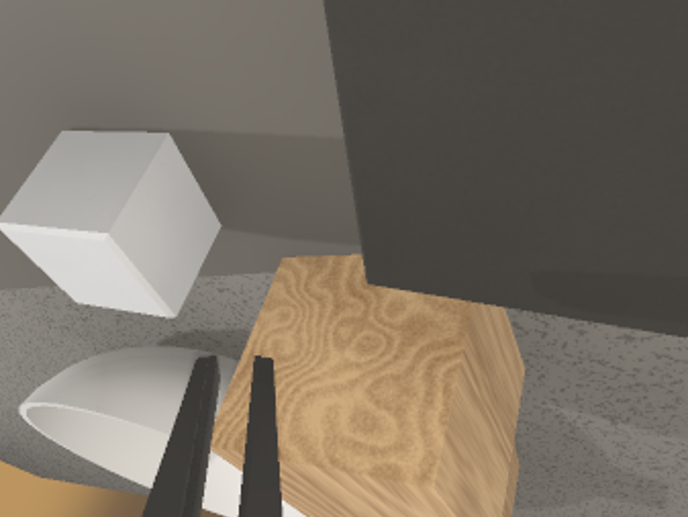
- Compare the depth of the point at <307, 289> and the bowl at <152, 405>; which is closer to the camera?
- The point at <307, 289>
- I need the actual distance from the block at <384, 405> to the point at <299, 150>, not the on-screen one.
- ~5.8 cm
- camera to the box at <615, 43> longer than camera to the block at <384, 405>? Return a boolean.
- False
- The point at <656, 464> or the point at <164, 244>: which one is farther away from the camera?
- The point at <656, 464>
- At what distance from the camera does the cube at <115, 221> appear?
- ~11.9 cm
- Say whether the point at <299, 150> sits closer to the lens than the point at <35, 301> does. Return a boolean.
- True
